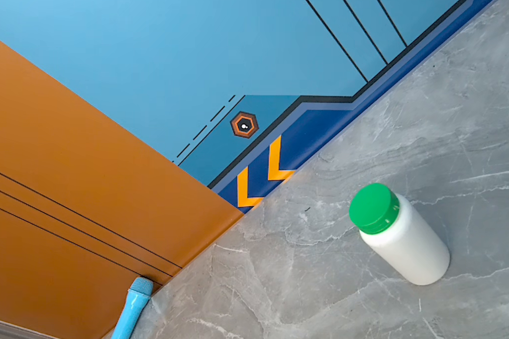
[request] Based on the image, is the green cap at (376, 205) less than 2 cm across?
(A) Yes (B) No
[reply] B
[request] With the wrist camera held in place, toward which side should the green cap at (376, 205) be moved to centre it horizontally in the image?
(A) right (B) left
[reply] B
